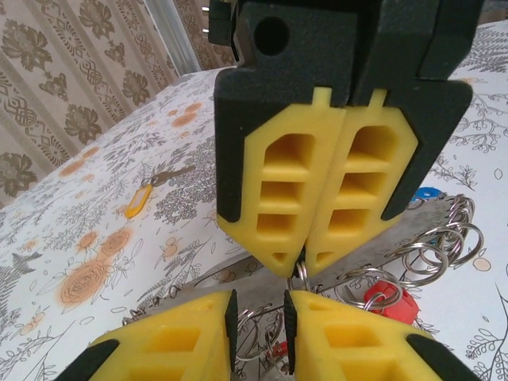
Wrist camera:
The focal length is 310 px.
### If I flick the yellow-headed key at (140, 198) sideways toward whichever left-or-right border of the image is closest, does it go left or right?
left

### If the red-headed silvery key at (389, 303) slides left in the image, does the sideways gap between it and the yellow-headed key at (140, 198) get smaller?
yes

